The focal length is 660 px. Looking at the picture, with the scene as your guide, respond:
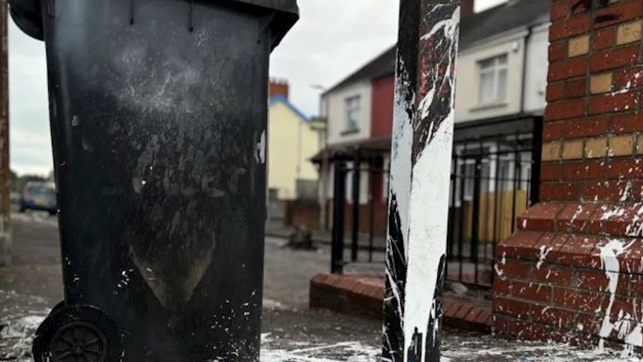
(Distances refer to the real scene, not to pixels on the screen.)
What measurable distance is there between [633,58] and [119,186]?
225cm

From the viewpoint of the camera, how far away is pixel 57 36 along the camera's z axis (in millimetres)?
2384

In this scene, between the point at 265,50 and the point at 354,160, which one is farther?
the point at 354,160

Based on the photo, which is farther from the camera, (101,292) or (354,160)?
(354,160)

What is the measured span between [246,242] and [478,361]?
1.13 meters

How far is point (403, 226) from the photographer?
2176 millimetres

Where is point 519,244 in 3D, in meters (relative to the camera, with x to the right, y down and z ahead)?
(1.00, 0.32, 3.29)

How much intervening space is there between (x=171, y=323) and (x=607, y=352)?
1.85 metres

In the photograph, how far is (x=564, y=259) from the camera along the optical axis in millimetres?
3002

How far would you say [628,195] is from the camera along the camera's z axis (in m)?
2.90

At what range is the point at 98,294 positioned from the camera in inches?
94.8

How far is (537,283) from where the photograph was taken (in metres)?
3.16

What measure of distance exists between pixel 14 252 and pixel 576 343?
35.2 feet

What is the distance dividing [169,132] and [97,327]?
74 cm

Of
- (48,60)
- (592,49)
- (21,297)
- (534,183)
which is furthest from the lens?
(21,297)

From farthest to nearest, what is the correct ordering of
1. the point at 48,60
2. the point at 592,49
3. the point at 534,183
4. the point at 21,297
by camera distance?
the point at 21,297
the point at 534,183
the point at 592,49
the point at 48,60

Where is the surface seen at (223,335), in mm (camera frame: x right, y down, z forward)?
(-373, 593, 2547)

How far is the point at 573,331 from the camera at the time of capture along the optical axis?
2.97 metres

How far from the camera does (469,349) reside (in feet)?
10.1

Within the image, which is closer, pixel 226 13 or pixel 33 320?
pixel 226 13

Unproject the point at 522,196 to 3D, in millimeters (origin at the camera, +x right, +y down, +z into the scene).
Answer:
(2744, 212, 8932)

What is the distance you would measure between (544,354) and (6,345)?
2.56 m

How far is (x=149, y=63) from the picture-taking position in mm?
2455
